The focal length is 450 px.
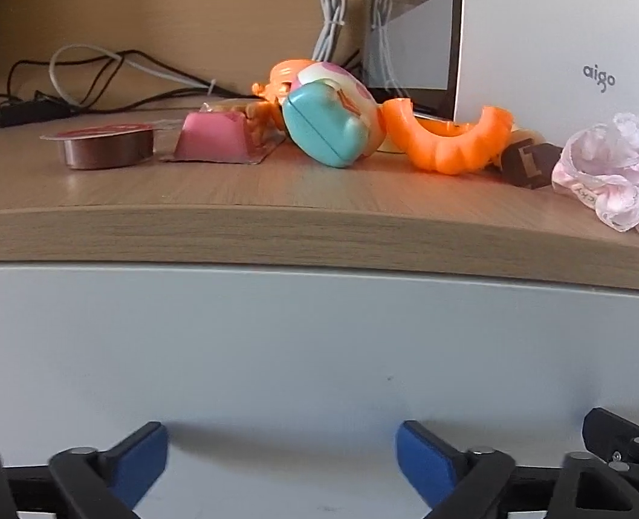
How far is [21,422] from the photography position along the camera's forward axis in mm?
142

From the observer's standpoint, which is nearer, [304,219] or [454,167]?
[304,219]

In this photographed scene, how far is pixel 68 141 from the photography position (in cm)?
16.8

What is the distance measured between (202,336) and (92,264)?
41 mm

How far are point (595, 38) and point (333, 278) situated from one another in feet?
0.870

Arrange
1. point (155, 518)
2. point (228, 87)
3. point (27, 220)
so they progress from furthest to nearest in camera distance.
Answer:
point (228, 87) → point (155, 518) → point (27, 220)

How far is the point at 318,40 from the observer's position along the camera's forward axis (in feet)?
1.986

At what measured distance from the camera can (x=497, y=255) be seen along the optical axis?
13.3 cm

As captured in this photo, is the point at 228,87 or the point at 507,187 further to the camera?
the point at 228,87

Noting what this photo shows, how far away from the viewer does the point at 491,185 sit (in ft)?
0.618

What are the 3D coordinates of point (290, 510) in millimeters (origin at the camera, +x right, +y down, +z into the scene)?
(-11, 103, 166)

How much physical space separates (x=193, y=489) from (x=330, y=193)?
126mm

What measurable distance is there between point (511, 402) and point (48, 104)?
68.9 cm

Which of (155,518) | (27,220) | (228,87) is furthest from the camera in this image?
(228,87)

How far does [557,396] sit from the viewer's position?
6.03 inches

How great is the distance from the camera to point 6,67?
0.560m

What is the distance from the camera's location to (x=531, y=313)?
139mm

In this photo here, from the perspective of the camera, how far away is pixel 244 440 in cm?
15.0

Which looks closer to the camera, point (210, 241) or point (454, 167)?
point (210, 241)

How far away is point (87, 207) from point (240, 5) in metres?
0.598

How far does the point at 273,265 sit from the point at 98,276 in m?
0.053

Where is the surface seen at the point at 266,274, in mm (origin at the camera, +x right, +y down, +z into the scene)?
(-15, 4, 128)

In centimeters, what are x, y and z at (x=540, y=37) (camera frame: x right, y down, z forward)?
(14.0, -14.4, 23.6)
